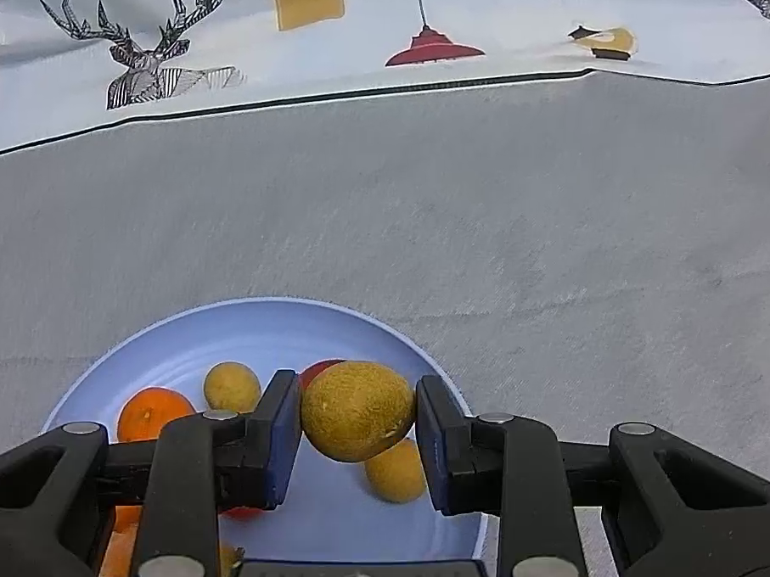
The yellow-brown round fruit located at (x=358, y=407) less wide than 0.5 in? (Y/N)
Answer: N
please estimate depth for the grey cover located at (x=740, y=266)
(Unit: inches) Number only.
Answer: 12.5
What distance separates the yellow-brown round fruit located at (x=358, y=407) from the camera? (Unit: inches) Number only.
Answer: 5.2
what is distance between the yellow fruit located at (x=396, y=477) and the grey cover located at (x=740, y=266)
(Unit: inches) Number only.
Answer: 9.1
